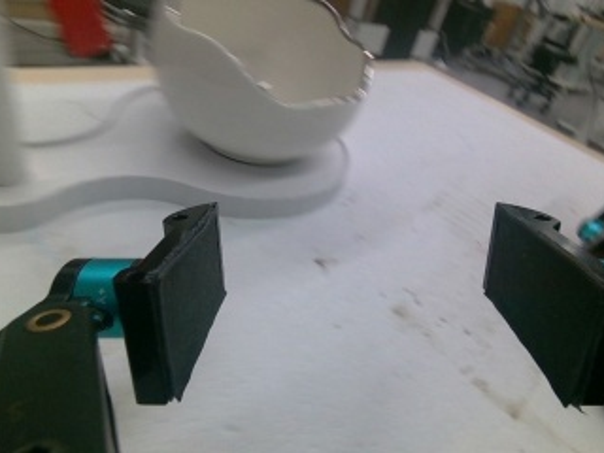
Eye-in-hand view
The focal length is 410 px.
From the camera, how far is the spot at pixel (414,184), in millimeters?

roughly 338 millimeters

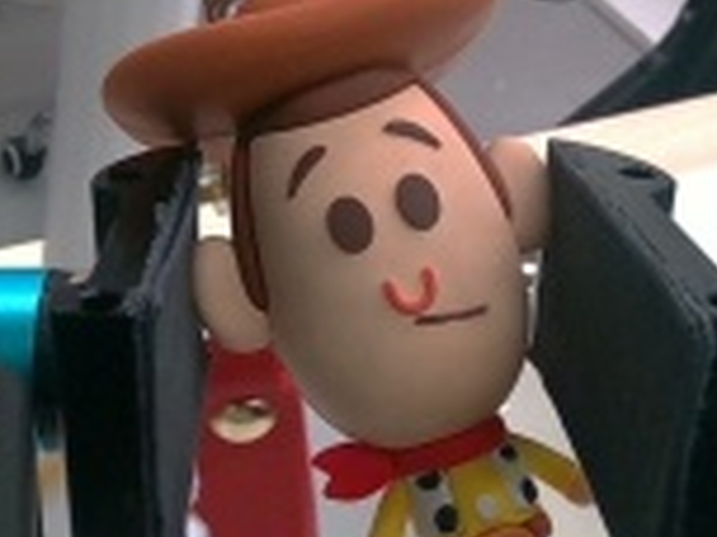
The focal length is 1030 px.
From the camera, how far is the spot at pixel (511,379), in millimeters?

roughly 108 millimeters

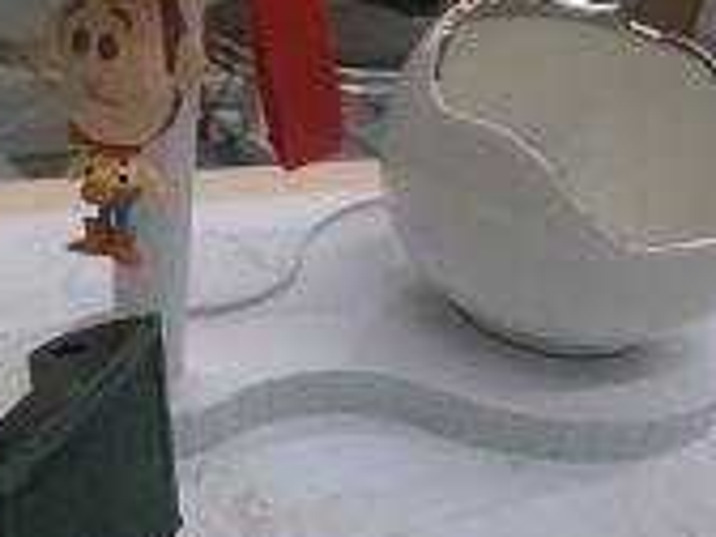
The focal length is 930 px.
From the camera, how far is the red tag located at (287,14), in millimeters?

roughly 229 millimeters

